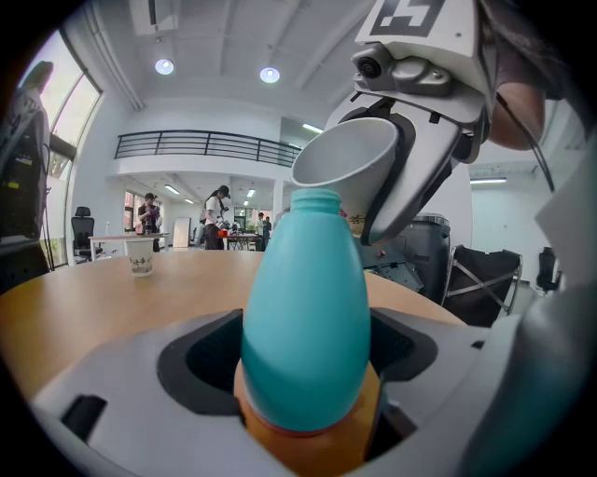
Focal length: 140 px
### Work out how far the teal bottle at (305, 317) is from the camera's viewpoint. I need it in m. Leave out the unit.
0.06

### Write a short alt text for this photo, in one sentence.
A wrist-camera view of a gripper around a container at a round table, with a second gripper holding a cup and people in the background of a bright room.

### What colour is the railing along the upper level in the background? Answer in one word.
Black

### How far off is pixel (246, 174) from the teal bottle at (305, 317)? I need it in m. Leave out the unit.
4.04

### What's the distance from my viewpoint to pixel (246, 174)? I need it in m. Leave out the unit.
3.42

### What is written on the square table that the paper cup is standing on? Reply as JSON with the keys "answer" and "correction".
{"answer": null, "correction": "The table is round, not square, and no writing can be seen on it."}

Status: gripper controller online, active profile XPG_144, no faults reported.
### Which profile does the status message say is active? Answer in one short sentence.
The active profile is XPG_144.

